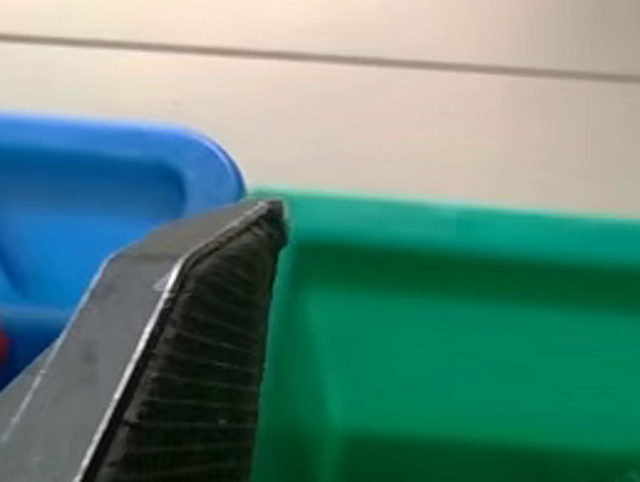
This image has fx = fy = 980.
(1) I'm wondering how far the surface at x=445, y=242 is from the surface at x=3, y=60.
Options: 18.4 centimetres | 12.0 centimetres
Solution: 18.4 centimetres
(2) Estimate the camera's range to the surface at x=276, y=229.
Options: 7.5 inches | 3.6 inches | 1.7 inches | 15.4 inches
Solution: 3.6 inches
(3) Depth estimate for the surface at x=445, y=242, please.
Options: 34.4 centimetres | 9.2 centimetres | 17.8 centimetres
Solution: 17.8 centimetres
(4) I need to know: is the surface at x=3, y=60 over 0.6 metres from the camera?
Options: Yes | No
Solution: No
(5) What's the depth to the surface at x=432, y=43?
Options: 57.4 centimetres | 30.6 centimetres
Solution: 30.6 centimetres
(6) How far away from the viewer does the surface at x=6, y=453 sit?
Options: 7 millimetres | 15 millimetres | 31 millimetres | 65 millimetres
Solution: 65 millimetres
